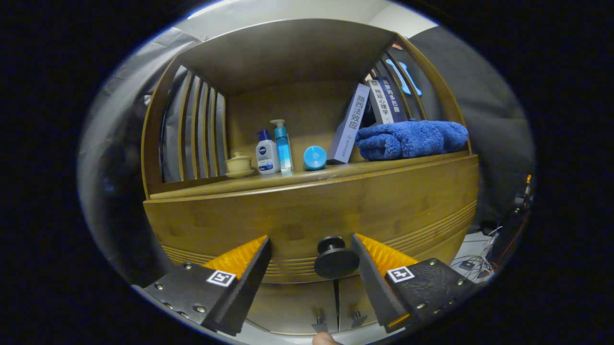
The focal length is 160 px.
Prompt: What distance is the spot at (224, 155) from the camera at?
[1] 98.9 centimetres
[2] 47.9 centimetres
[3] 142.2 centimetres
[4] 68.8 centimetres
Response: 2

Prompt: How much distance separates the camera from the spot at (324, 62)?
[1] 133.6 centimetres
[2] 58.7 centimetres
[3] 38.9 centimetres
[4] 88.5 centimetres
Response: 3

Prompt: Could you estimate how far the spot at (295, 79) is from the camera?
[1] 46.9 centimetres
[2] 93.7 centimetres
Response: 1

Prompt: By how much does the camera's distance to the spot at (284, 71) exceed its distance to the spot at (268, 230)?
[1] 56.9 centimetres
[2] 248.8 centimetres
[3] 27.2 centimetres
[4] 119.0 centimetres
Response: 3

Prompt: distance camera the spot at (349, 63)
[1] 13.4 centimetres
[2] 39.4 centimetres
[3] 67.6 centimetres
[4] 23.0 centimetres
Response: 2

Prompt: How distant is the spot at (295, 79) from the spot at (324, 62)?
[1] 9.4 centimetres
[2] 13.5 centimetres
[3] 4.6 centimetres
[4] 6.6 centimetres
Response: 2

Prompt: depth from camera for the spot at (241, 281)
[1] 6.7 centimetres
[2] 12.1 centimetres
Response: 1

